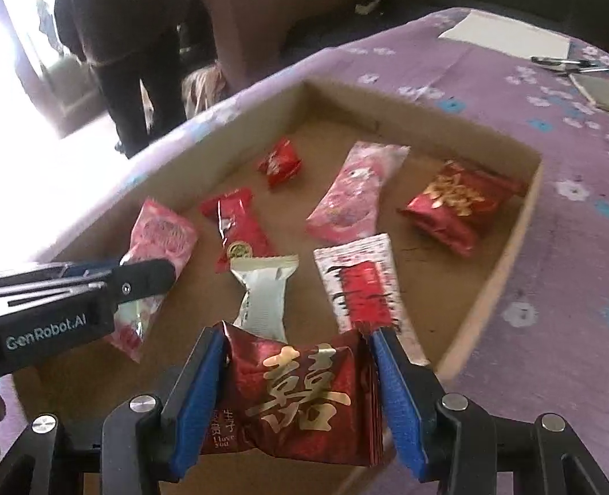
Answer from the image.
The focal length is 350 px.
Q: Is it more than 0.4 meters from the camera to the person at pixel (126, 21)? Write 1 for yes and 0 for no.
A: 1
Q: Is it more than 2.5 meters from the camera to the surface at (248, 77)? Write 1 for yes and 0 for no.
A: 0
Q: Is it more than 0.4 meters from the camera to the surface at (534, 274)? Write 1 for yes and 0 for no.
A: 0
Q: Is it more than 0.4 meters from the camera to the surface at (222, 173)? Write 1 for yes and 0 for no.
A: 0
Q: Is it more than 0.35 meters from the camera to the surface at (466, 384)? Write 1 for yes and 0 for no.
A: 0
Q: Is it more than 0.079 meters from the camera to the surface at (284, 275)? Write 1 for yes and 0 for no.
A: 1
